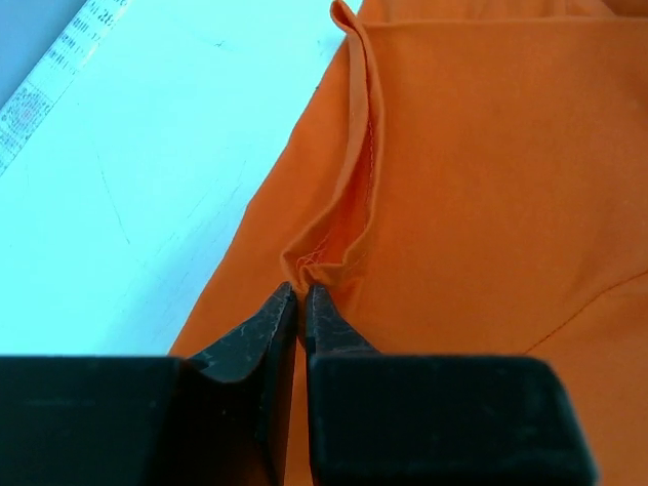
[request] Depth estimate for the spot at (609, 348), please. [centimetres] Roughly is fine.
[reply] 16 cm
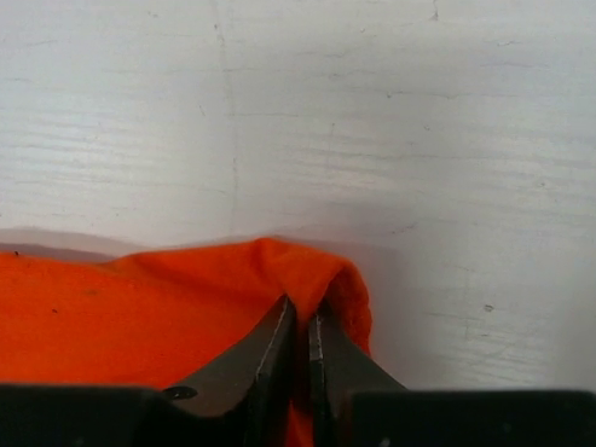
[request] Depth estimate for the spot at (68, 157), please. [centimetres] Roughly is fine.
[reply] 16 cm
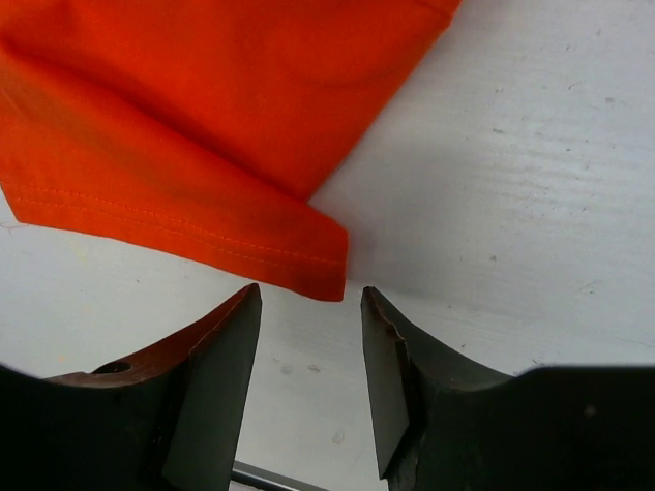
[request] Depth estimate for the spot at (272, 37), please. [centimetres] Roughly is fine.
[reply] 12 cm
